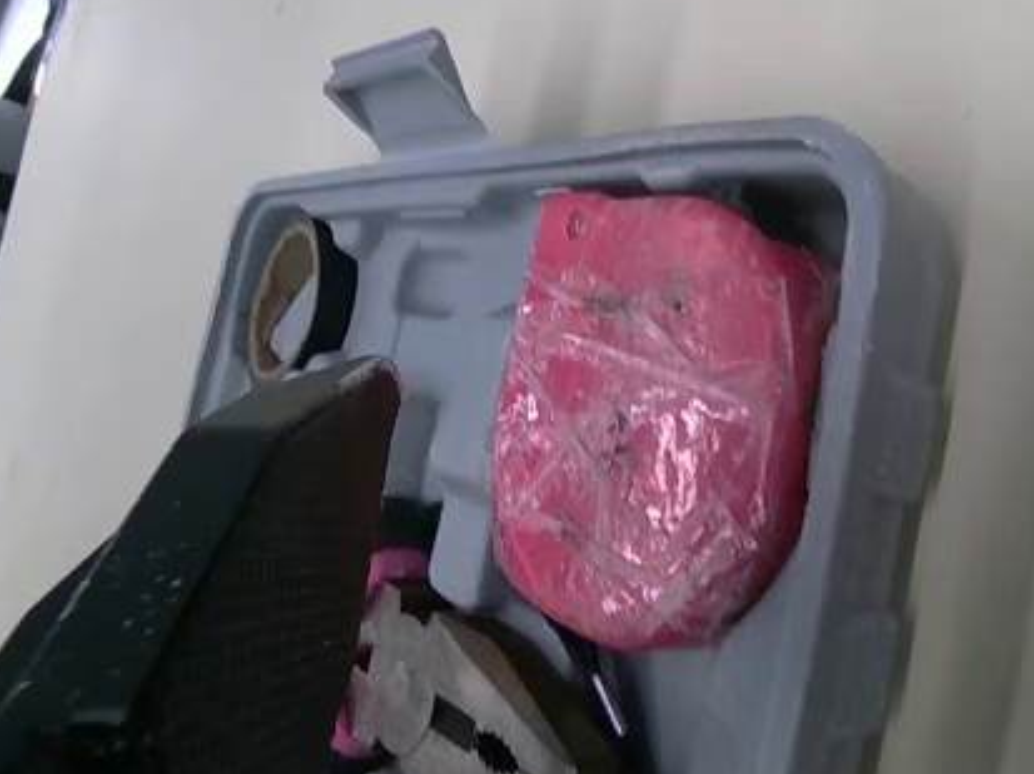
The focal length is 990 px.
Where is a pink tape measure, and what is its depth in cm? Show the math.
Position in the image: (649, 409)
Edges: (622, 650), (687, 197)
Apparent size = sqrt((687 - 622)^2 + (650 - 197)^2) = 458 px
True size ≈ 5.7 cm
Depth = focal length * true size / apparent size = 990 * 5.7 / 458 = 12.3 cm
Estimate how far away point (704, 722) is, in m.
0.12
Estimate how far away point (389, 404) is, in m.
0.10
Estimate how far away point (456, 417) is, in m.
0.17
